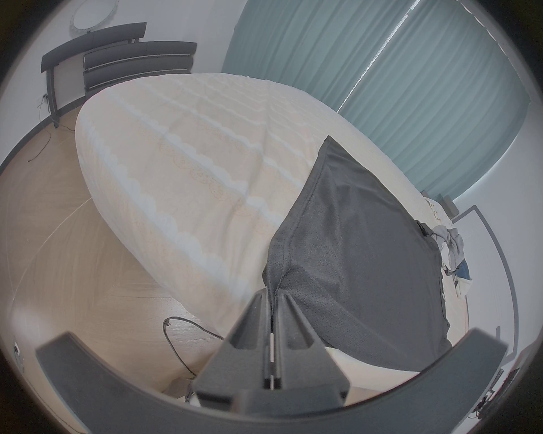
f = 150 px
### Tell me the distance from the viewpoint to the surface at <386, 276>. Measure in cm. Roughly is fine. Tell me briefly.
The camera is separated from the surface at <386, 276> by 18 cm.

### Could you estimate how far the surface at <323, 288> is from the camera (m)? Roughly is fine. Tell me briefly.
From where the picture was taken, the surface at <323, 288> is about 0.12 m away.

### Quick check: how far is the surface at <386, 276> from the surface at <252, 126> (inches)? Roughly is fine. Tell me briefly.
Between the surface at <386, 276> and the surface at <252, 126>, the distance is 13 in.

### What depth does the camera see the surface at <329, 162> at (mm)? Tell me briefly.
The surface at <329, 162> has a depth from the camera of 267 mm.

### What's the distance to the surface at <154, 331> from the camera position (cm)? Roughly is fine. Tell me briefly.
Relative to the camera, the surface at <154, 331> sits at a depth of 30 cm.

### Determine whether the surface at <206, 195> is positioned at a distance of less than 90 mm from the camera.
no

